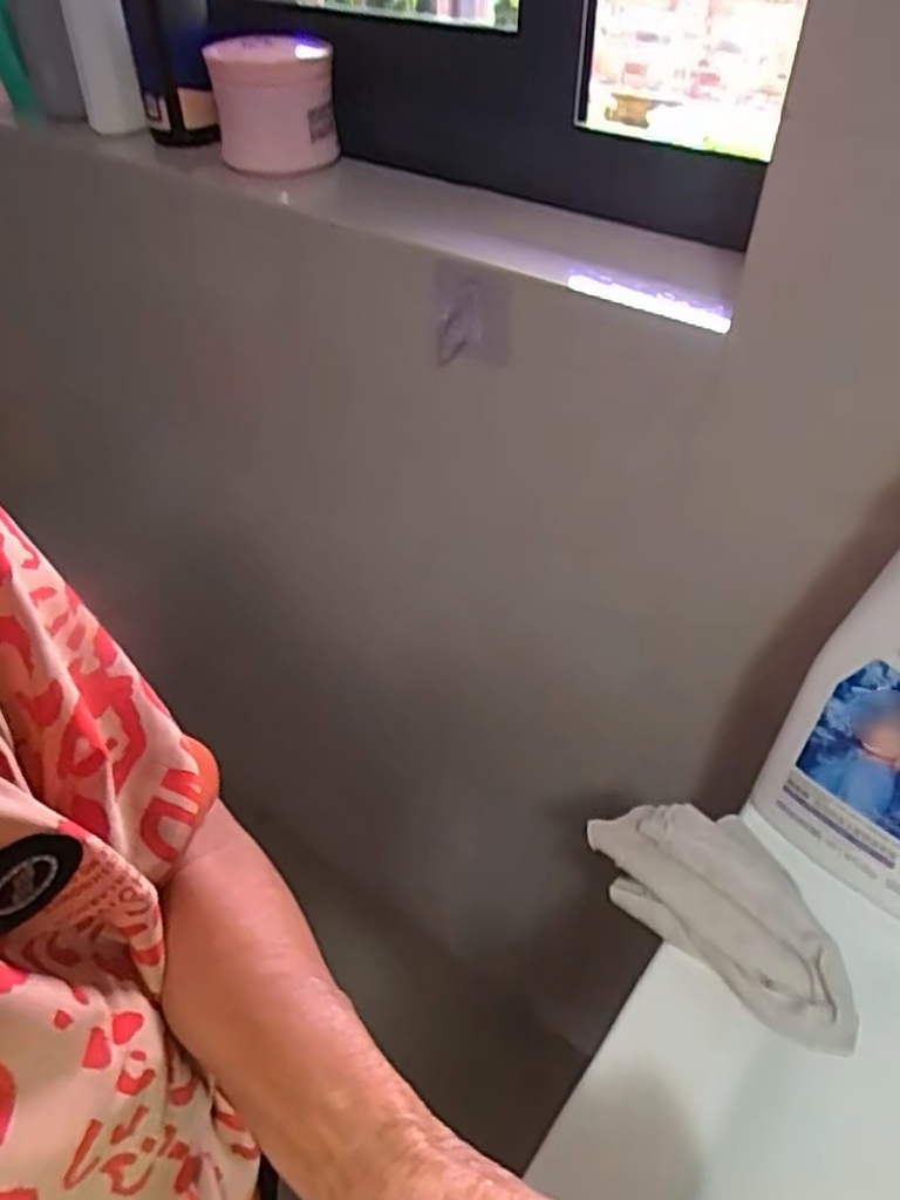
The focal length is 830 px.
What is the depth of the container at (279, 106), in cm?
70.3
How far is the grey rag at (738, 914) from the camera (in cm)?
45.2
